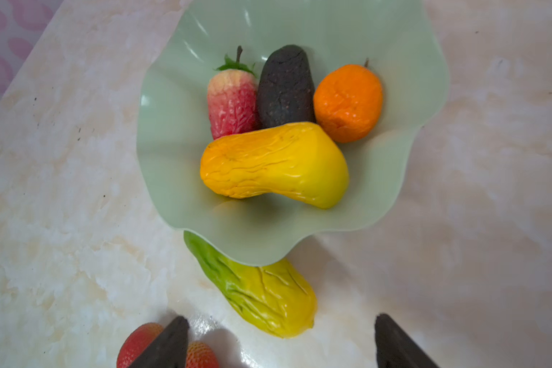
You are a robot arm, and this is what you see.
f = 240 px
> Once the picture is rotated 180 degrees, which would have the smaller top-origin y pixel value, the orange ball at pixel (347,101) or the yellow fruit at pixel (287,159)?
the yellow fruit
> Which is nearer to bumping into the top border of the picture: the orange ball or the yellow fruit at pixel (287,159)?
the orange ball
